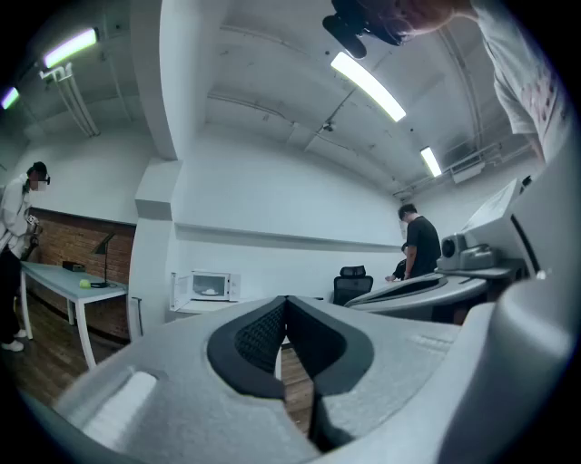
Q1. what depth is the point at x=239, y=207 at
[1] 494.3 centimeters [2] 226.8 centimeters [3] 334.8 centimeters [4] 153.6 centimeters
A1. [4]

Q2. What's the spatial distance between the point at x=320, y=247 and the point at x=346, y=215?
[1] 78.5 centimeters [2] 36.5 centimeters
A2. [1]

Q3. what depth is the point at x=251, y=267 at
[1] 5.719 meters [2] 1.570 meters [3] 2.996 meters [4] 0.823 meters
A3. [2]

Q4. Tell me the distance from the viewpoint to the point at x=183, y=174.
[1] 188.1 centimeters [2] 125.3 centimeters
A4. [2]

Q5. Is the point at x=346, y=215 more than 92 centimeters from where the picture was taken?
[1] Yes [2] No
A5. [1]

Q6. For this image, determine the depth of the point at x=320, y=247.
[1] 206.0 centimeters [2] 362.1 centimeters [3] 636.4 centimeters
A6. [1]

